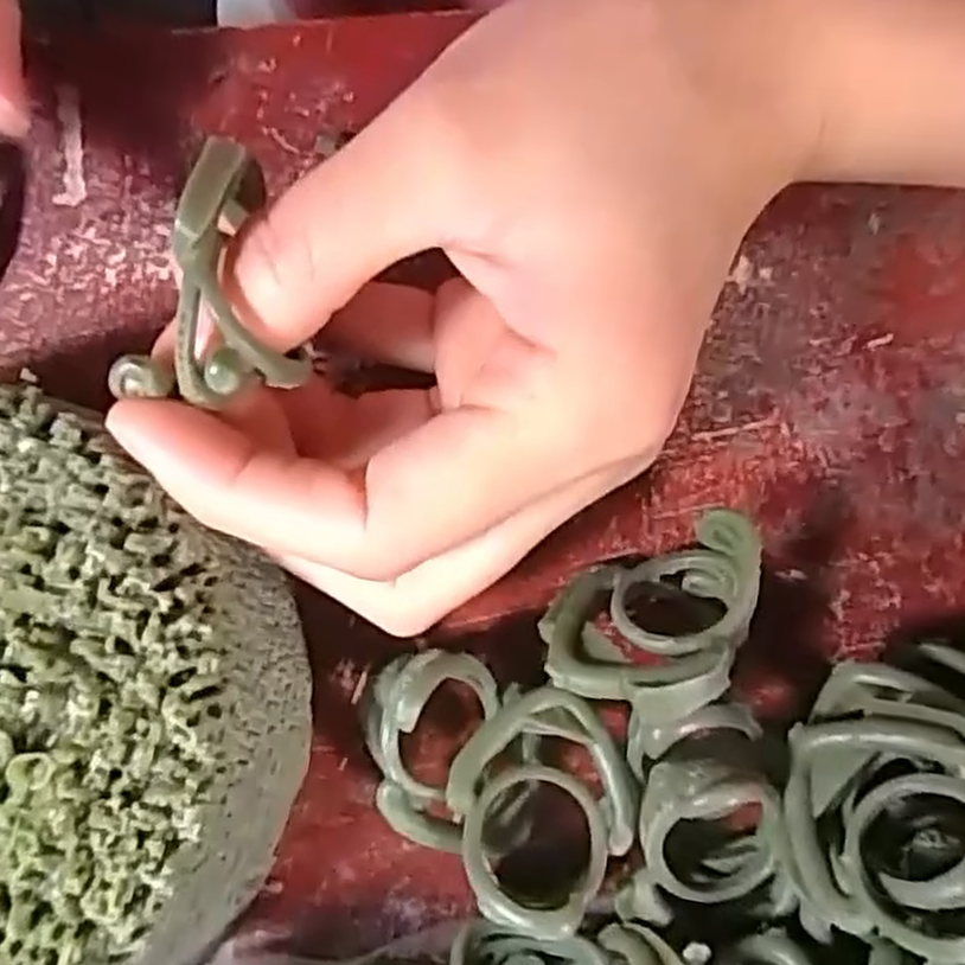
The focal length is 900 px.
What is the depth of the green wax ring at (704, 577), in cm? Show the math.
Opposite edges: (540, 622), (751, 620)
Actual size ≈ 3.6 cm
Apparent size = √((751 - 540)² + (622 - 620)²) = 211 px
Depth = focal length × actual size / apparent size = 900 × 3.6 / 211 = 15.4 cm
